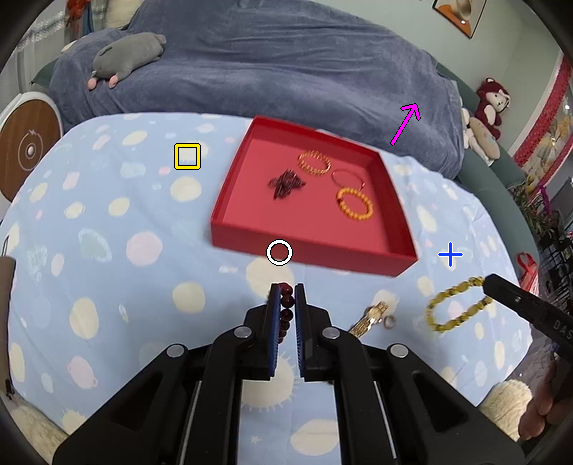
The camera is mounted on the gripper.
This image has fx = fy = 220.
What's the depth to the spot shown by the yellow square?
31.4 cm.

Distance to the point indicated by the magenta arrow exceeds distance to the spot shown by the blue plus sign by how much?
65.4 cm.

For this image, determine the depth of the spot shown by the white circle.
23.5 cm.

